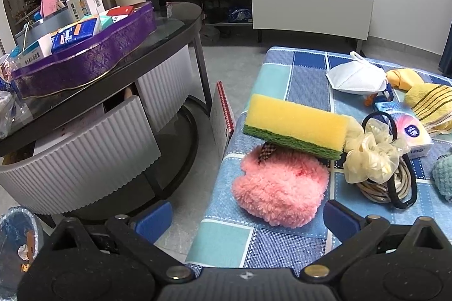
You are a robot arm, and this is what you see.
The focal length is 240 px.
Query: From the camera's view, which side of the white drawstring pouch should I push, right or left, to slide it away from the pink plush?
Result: left
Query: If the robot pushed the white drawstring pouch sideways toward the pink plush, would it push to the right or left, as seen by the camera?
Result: left
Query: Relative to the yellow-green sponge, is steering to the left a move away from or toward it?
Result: away from
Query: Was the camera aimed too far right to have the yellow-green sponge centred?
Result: no
